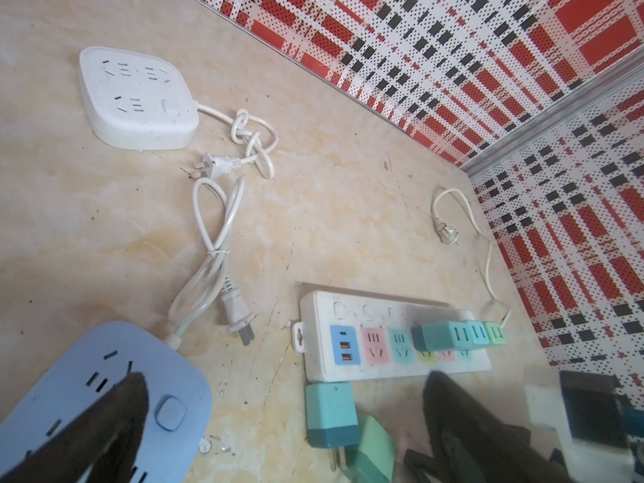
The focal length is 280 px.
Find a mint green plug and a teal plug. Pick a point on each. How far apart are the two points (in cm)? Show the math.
Mint green plug: pixel (369, 457), depth ≈ 24.1 cm
Teal plug: pixel (333, 429), depth ≈ 23.6 cm
Difference across the image ≈ 4.1 cm
Depth difference = 24.1 - 23.6 = 0.5 cm
Straight-line distance = sqrt(difference across the image^2 + depth difference^2) = sqrt(4.1^2 + 0.5^2) = 4.1 cm
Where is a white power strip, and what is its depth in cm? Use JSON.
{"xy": [352, 334], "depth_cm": 28.6}
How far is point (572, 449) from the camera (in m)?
0.18
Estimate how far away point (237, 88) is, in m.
0.41
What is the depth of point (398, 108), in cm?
70.9
